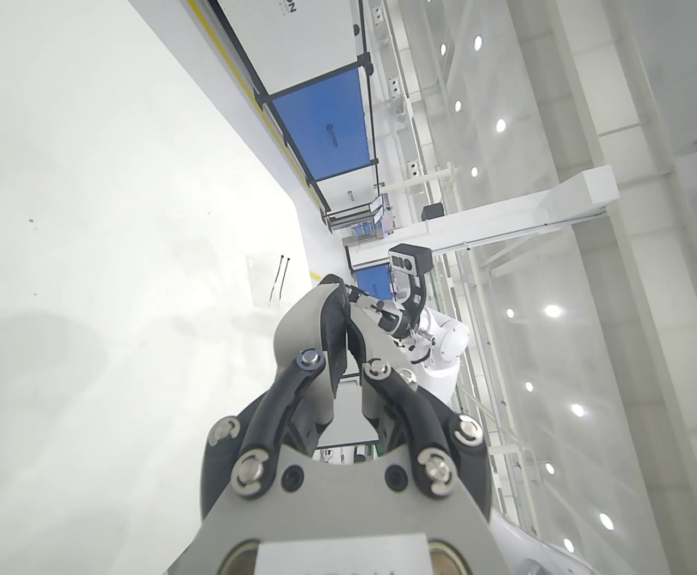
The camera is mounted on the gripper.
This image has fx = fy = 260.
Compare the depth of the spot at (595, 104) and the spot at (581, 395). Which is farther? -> The spot at (581, 395).
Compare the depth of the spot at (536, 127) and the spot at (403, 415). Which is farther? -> The spot at (536, 127).
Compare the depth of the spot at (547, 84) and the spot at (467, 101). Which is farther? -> The spot at (467, 101).
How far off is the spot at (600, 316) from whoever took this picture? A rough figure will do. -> 2.7 metres.
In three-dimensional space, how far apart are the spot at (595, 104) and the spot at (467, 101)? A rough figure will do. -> 2.0 metres.
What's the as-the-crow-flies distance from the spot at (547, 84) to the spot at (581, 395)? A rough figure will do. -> 3.6 metres.
